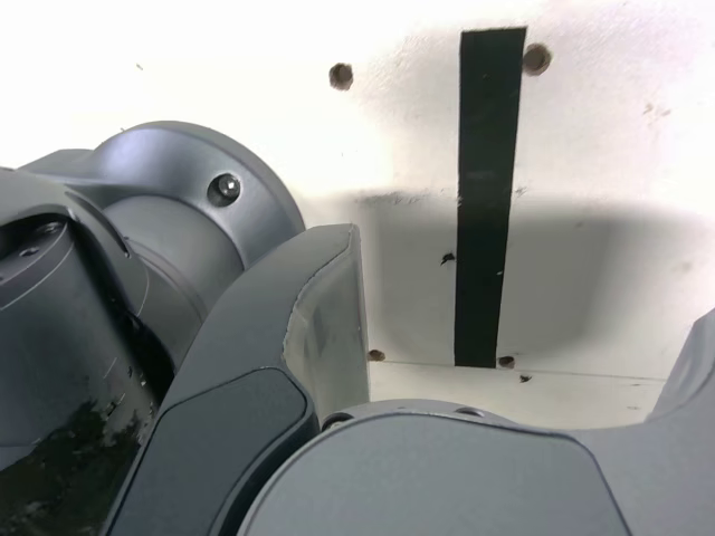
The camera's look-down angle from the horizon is 54°.
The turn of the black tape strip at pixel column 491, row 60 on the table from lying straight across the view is 84°.
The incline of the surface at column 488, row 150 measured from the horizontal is 0°.
